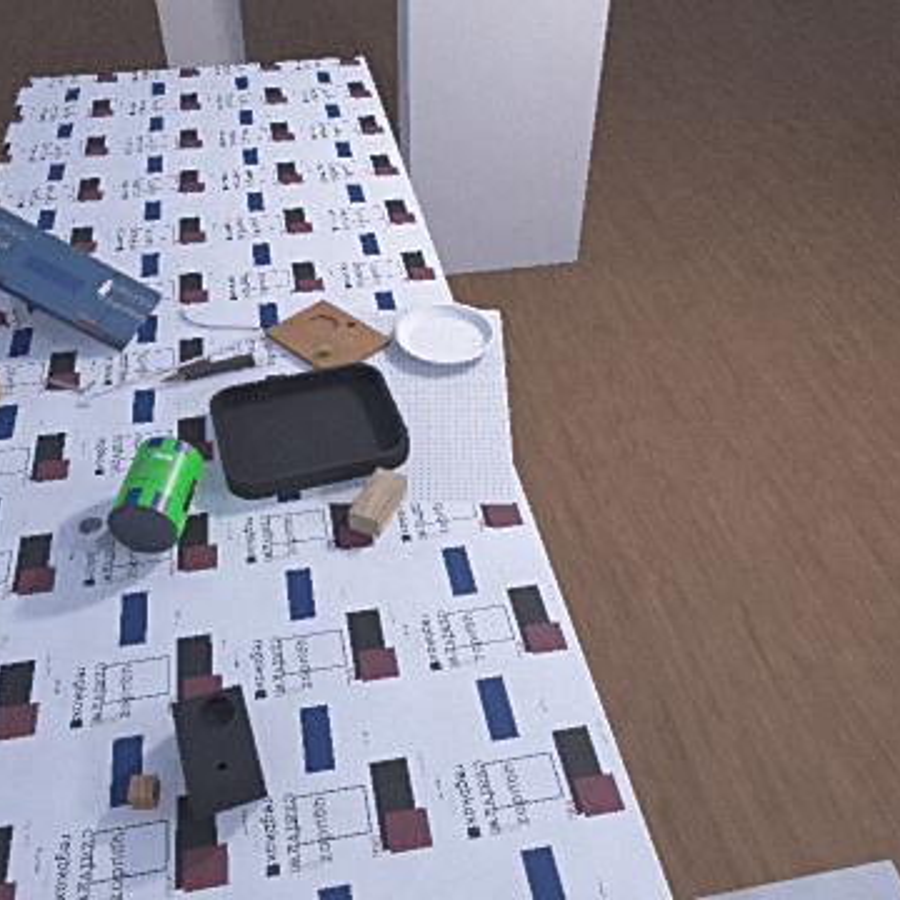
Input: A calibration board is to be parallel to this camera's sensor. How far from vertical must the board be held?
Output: 43 degrees
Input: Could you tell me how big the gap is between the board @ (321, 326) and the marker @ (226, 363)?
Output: 3 cm
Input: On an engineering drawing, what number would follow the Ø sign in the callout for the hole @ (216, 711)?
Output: 3 cm
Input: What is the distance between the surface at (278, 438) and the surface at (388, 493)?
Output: 18 cm
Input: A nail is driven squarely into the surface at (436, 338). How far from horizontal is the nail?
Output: 90 degrees
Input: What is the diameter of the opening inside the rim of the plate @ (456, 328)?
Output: 12 cm
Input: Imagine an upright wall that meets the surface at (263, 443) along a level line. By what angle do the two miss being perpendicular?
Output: 0 degrees
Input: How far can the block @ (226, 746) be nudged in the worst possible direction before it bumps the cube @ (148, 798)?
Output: 2 cm
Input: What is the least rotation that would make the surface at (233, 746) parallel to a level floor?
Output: 0 degrees
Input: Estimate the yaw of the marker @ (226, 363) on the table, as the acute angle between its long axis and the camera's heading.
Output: 66 degrees
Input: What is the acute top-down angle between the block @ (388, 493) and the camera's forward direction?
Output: 21 degrees
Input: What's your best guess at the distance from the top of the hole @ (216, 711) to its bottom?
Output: 1 cm
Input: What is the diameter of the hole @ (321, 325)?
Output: 5 cm
